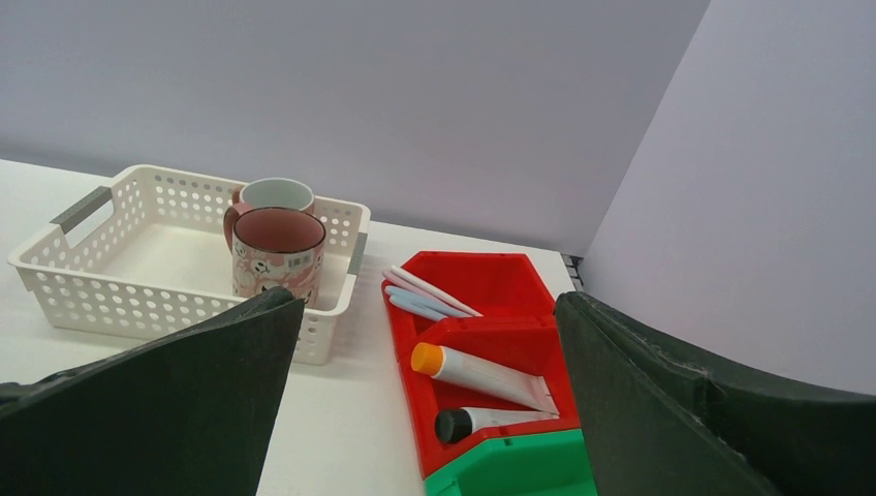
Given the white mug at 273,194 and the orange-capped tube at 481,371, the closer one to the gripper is the orange-capped tube.
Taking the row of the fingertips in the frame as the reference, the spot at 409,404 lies below it.
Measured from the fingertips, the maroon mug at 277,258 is 28.8 cm away.
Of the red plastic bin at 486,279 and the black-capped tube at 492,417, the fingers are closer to the black-capped tube.
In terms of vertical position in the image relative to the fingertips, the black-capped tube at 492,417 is further down.
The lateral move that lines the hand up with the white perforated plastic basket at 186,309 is 22.6 cm left.
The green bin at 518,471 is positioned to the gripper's right.
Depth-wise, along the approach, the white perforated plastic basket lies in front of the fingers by 13.4 cm.
